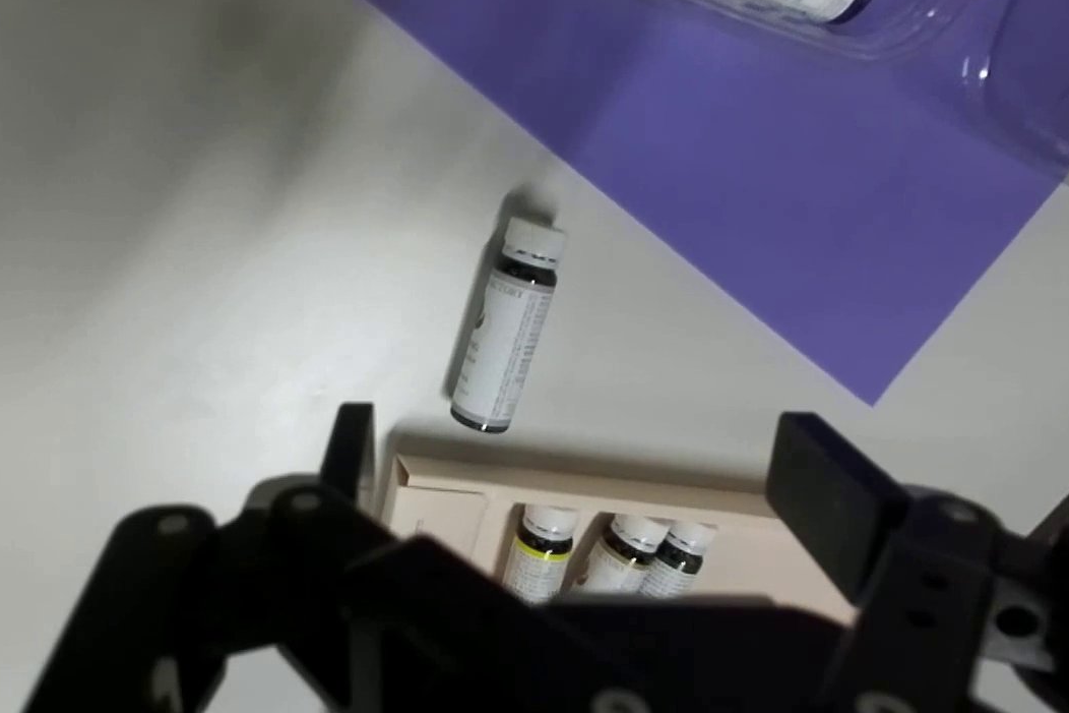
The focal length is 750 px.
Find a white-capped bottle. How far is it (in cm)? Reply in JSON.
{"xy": [621, 556], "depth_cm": 31.1}
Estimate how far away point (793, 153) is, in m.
0.29
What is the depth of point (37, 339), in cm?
25.1
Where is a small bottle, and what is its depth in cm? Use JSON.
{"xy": [521, 282], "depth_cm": 26.1}
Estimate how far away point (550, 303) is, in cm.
28.9
